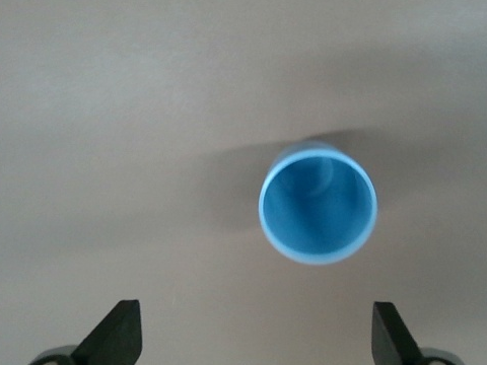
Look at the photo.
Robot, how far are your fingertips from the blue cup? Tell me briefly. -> From the fingertips, the distance to the blue cup comes to 0.191 metres.
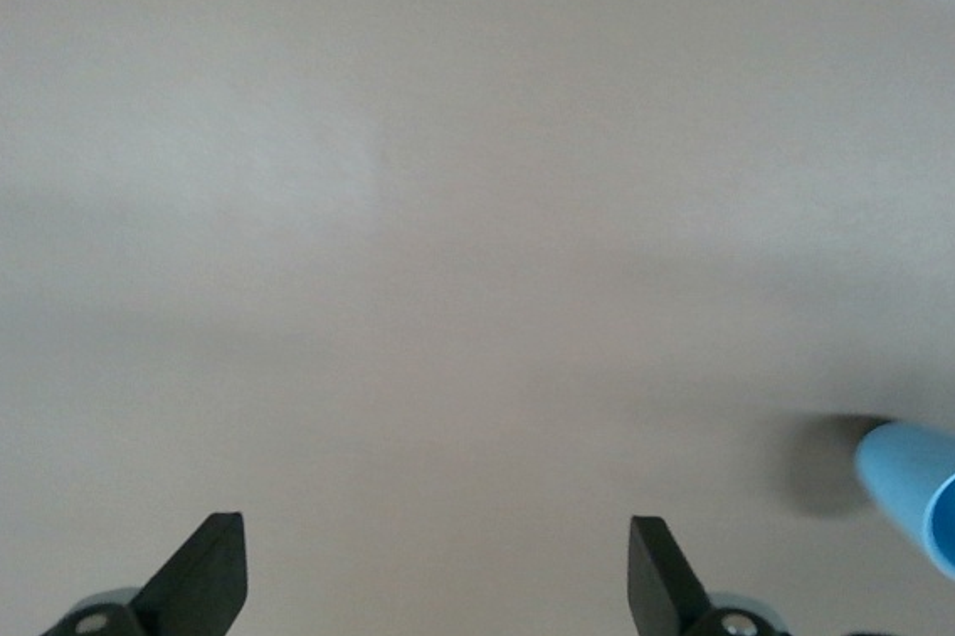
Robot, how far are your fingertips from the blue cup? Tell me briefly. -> From the fingertips, the distance to the blue cup comes to 0.347 metres.
